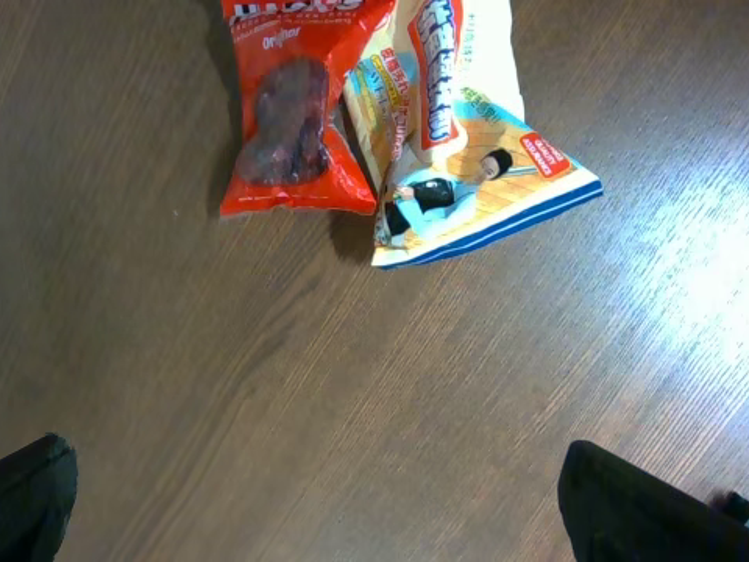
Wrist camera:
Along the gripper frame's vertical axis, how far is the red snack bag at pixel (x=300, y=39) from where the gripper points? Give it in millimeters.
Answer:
The gripper should go 76 millimeters up.
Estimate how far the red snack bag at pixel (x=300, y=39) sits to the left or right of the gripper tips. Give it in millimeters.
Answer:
It comes to 10 millimeters left.
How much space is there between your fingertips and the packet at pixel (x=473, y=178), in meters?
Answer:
0.234 meters from the fingertips.
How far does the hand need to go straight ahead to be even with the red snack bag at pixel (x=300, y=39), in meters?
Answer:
0.247 meters or so.
